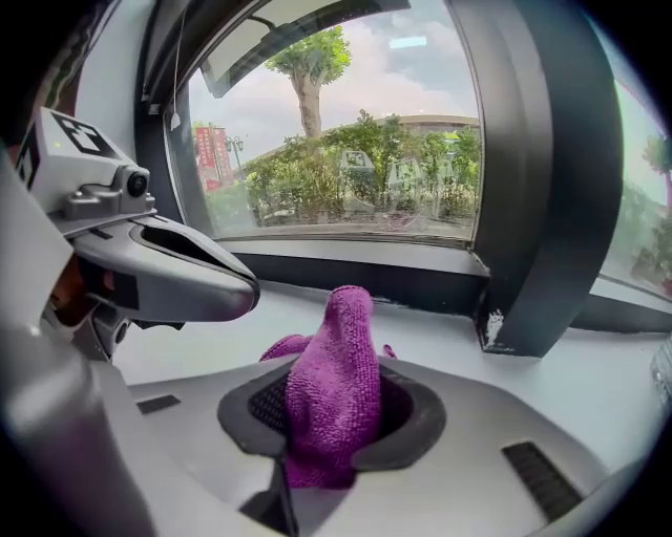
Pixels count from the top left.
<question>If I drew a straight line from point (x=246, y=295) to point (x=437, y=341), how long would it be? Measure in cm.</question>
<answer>15.3 cm</answer>
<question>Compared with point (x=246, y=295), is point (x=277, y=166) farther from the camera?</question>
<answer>yes</answer>
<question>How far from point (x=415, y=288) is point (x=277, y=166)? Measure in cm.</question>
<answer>29.7 cm</answer>
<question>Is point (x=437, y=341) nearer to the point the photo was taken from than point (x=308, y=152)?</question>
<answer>yes</answer>
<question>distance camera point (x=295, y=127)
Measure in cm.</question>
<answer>19.9 cm</answer>
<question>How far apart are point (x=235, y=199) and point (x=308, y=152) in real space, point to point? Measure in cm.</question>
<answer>23.8 cm</answer>
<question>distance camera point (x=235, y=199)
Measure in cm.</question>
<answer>33.4 cm</answer>
